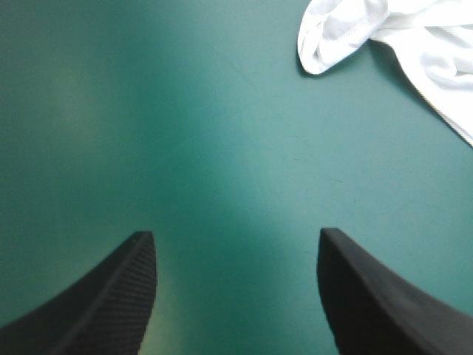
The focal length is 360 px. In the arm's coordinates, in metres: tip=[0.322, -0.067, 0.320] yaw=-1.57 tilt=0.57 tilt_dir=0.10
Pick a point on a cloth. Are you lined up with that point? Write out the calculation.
Cloth: pixel (427, 32)
Going straight down, the gripper lands at: (253, 241)
Offset right in the image ≈ 0.180 m
Offset up in the image ≈ 0.197 m
Image right, in the arm's axes = (cos(yaw), sin(yaw)) = (cos(-1.57), sin(-1.57)) = (0.001, -1.000)
Image up, in the arm's axes = (-sin(yaw), cos(yaw)) = (1.000, 0.001)
Move = offset right × image right + offset up × image up = 0.180 × (0.001, -1.000) + 0.197 × (1.000, 0.001) = (0.197, -0.180) m
New position = tip + move = (0.322, -0.067) + (0.197, -0.180) = (0.519, -0.247) m
Distance to move = √(0.197² + (-0.180)²) = 0.267 m
Lined up (within 0.02 m)? 0.267 ≥ 0.02, so no
